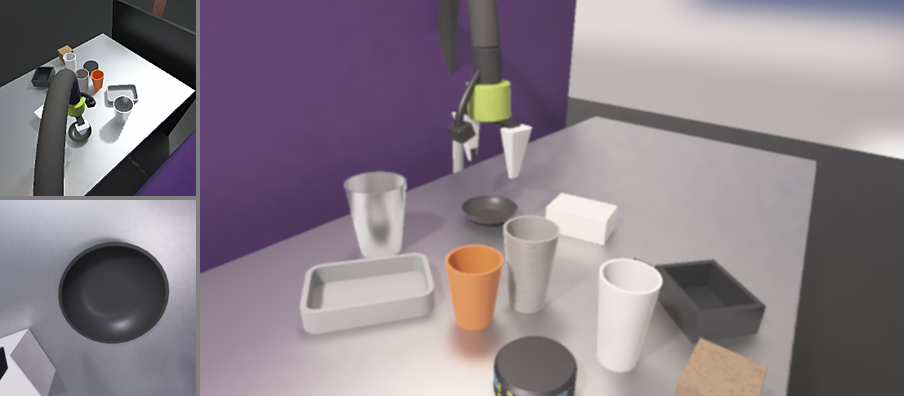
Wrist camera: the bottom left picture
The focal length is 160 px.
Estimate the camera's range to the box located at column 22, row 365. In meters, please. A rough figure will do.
0.16 meters.
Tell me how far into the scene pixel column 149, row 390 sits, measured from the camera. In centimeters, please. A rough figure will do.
Depth: 23 centimeters.
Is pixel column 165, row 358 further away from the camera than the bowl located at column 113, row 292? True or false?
true
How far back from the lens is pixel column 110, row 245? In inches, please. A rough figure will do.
Approximately 5 inches.
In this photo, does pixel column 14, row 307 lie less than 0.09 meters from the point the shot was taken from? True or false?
false
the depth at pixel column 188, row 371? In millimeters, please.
It's roughly 216 millimeters from the lens.
